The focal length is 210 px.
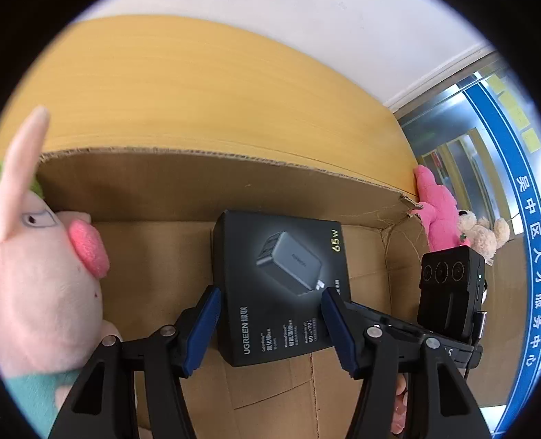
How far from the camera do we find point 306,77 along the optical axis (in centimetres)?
37.3

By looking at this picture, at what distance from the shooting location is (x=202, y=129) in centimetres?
20.5

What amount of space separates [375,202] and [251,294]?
171 mm

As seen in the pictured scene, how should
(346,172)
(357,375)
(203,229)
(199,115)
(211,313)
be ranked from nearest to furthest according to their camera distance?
(357,375) < (211,313) < (203,229) < (199,115) < (346,172)

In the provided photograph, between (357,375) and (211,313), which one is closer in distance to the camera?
(357,375)

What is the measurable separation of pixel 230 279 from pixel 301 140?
224mm

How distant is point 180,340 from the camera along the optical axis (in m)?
0.065

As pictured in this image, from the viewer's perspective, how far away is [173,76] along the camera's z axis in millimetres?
208

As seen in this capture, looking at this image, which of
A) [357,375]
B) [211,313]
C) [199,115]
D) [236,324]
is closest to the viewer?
[357,375]

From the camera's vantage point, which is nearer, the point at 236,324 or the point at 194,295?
the point at 236,324

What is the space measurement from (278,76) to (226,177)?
0.306 m

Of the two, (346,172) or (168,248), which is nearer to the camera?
(168,248)

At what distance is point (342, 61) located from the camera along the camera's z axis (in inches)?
18.48

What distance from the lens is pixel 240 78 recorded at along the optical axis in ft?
0.872

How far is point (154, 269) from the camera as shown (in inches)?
5.41

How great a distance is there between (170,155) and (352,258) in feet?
0.748

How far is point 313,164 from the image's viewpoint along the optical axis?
27.3 centimetres

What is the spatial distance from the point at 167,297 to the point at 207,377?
0.237ft

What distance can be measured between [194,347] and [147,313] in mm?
87

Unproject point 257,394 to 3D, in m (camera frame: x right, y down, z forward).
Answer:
(-0.011, 0.153, 0.139)

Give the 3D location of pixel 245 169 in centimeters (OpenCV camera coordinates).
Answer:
(-1.5, -3.0, 12.3)

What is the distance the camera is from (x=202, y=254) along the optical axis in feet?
0.527

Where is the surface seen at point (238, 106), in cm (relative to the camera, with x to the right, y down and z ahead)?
(-4.1, -14.6, 24.2)
